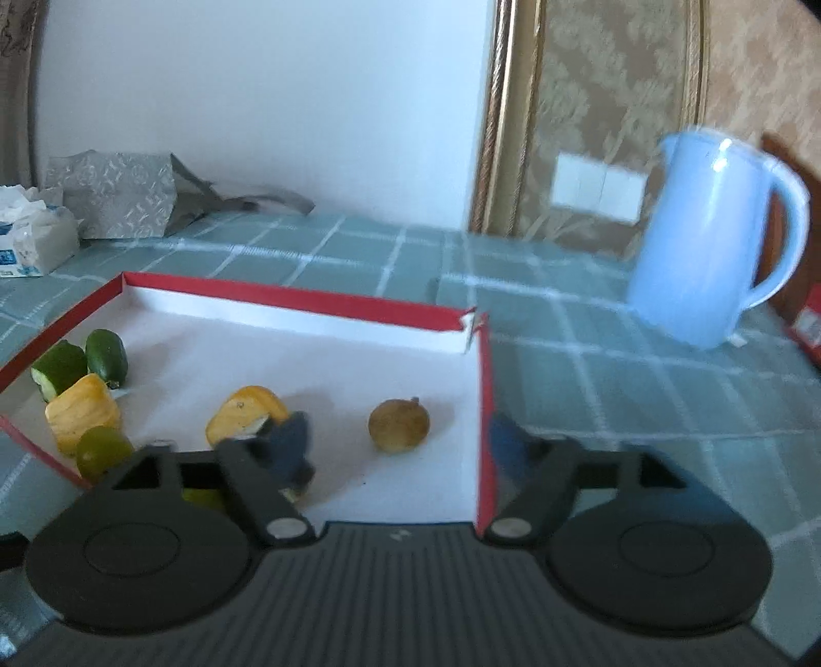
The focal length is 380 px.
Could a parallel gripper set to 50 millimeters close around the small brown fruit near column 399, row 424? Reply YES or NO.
YES.

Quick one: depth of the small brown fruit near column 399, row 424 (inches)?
Depth: 7.3 inches.

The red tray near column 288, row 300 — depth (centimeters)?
It's about 28.1 centimeters away.

